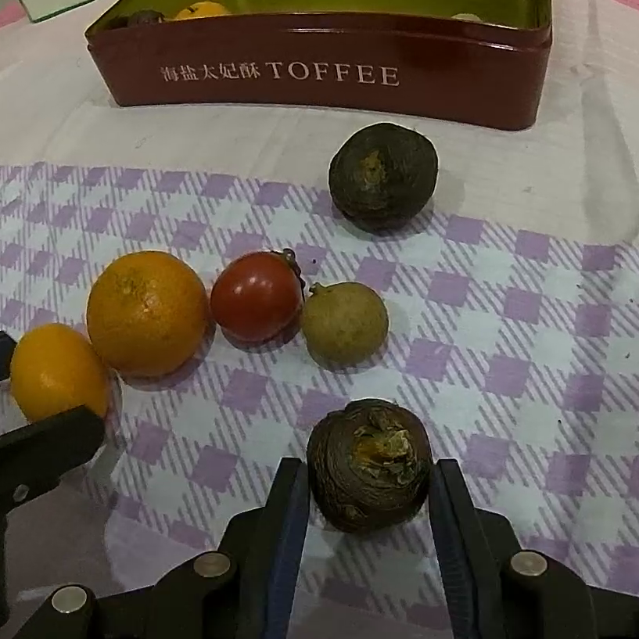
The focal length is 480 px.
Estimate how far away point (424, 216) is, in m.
0.175
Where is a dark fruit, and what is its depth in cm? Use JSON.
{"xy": [368, 464], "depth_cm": 11.9}
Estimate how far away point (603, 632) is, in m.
0.063
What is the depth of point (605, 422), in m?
0.134
